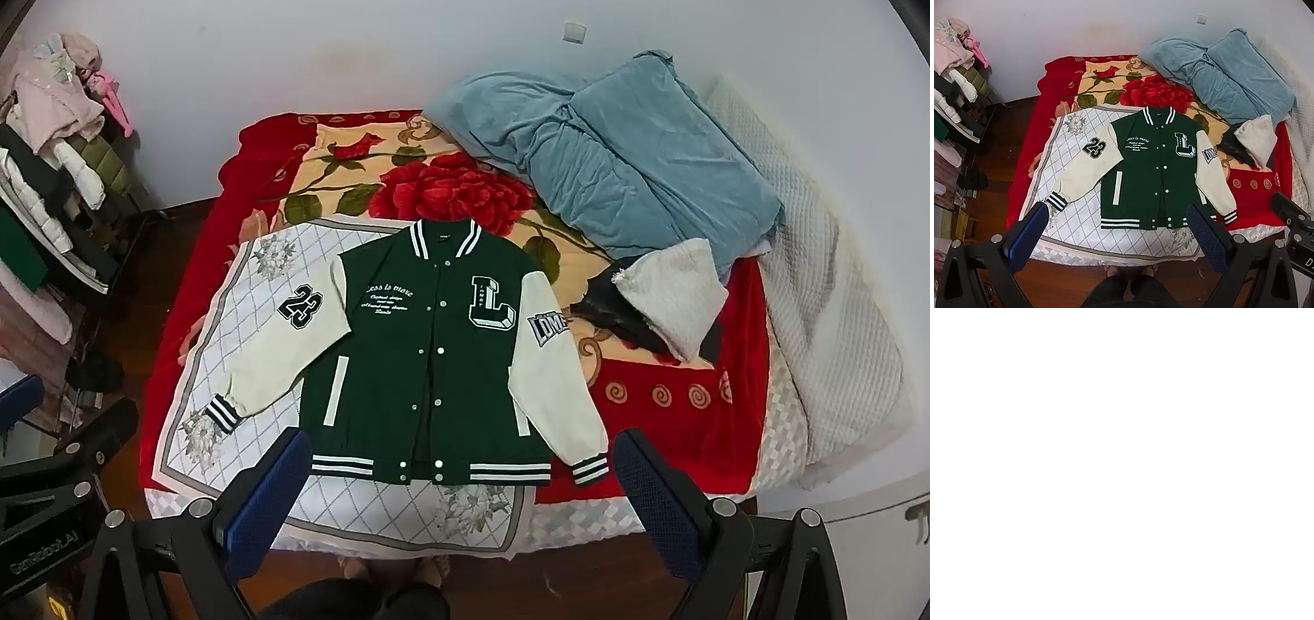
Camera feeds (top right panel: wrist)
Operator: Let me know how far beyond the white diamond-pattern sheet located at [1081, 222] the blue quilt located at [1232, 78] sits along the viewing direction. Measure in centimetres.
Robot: approximately 19.3 cm
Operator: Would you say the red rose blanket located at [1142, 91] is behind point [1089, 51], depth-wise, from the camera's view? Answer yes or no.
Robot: no
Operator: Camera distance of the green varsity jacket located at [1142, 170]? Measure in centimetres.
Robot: approximately 80.9 cm
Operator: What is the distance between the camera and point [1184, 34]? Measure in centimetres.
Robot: approximately 111.7 cm
